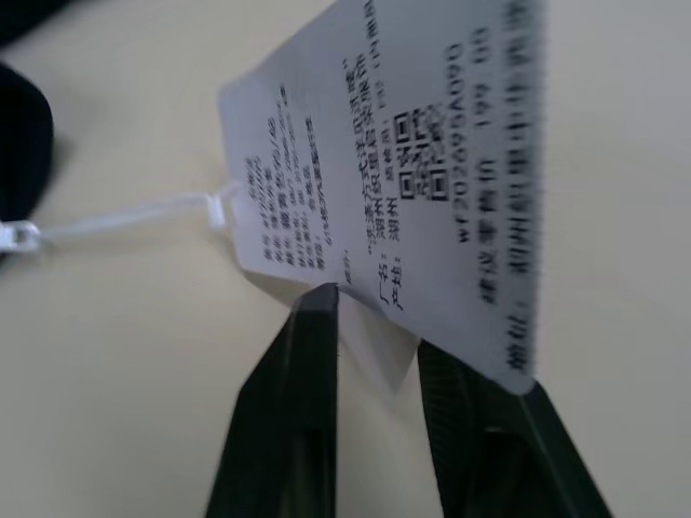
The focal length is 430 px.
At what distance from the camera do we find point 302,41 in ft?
0.26

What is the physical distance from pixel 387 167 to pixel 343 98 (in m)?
0.02

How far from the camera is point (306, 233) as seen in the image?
0.343 feet

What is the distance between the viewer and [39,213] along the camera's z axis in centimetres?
19.3

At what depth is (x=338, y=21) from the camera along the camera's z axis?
0.07 m

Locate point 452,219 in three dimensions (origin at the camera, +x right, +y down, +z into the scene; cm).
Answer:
(1.6, -0.5, 5.9)

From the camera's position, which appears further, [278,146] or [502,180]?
[278,146]

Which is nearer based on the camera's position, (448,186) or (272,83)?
(448,186)

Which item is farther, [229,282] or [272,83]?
[229,282]

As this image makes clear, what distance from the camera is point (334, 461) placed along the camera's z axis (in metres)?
0.06

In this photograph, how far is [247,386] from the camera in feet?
0.21

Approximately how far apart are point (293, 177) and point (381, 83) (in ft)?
0.14

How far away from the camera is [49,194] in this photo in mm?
198

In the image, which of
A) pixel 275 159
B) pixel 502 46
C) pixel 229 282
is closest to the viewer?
pixel 502 46

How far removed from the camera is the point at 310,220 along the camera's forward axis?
0.332ft

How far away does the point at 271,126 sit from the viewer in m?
0.10

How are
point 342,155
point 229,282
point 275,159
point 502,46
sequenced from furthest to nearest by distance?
point 229,282, point 275,159, point 342,155, point 502,46

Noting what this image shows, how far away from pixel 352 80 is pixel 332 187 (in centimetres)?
2.3

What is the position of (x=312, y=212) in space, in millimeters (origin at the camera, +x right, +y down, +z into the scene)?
(-6, -11, 99)

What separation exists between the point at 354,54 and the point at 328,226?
0.04m

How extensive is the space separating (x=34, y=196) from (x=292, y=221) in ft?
0.45

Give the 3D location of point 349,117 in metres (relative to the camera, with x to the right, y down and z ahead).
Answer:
(0.002, -0.024, 0.072)
